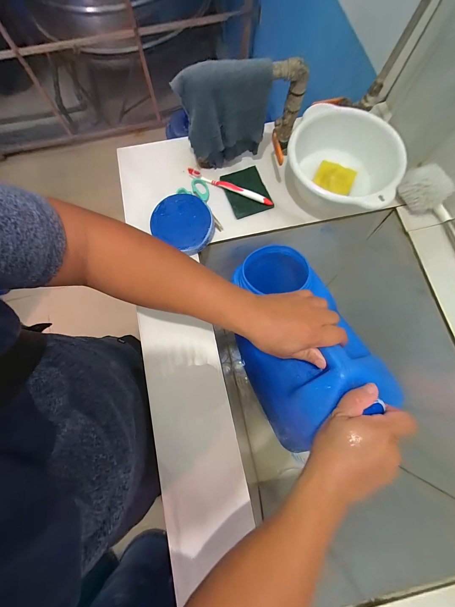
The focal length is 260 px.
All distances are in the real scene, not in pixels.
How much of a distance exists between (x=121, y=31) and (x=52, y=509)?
1.785m

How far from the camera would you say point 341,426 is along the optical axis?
300 millimetres

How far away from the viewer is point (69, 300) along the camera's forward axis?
136.8 cm

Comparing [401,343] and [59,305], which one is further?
[59,305]

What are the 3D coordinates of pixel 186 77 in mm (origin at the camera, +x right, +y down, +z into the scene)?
(-63, -346, 393)

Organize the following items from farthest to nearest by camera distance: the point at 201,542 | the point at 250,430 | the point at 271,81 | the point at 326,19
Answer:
the point at 326,19 → the point at 250,430 → the point at 271,81 → the point at 201,542

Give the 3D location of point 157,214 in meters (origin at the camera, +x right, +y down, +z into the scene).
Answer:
(-0.133, -0.169, 0.491)

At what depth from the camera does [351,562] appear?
1.403 ft

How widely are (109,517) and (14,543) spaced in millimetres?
136

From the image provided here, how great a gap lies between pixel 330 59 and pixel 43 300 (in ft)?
6.158

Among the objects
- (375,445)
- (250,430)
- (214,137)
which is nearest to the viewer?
(375,445)

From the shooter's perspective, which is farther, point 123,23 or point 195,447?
point 123,23

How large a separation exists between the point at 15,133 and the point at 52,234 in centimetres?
202.2

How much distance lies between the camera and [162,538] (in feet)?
3.312

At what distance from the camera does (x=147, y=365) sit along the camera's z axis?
452 millimetres

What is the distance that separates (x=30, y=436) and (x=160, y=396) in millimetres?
232

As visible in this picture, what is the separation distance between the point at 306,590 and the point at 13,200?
0.431m

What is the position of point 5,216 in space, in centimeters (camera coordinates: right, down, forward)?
(-18.5, -7.2, 21.4)

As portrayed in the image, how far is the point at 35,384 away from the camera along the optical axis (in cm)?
25.9

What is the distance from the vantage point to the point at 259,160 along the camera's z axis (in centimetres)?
54.8

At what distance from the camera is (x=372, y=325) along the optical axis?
659 mm

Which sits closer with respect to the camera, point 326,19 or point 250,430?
point 250,430

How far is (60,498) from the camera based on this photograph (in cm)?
22.9
